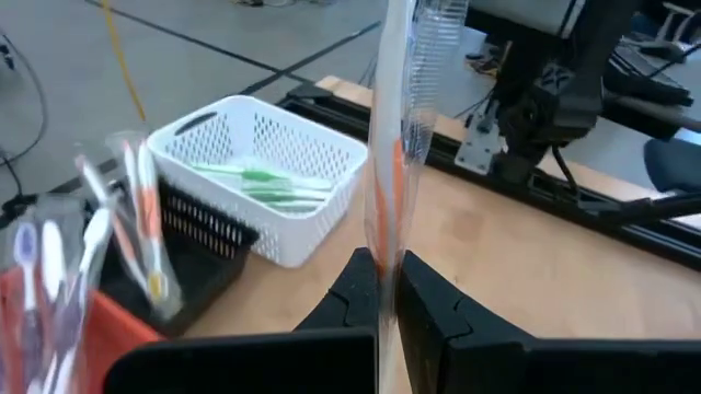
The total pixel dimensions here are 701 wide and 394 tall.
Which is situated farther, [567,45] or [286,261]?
[567,45]

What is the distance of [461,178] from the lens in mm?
525

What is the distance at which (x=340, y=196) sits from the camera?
36.7 cm

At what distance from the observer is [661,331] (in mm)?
375

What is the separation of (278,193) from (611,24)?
406 millimetres

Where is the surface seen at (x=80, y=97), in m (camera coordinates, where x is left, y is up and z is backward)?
(1.581, 0.594, -2.030)

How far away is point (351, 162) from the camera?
41.0cm

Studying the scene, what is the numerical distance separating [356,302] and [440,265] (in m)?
0.343

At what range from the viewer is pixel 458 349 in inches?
2.15

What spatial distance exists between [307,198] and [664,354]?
0.392 metres

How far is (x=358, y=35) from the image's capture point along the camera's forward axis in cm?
358.5

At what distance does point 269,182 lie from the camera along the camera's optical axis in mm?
406

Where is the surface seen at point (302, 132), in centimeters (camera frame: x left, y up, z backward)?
(6.1, 8.1, -42.5)

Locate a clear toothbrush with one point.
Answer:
(397, 142)

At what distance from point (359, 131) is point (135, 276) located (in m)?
0.374

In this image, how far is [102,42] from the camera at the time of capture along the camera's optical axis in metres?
2.599

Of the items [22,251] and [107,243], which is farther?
[107,243]

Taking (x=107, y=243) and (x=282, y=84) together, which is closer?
(x=107, y=243)
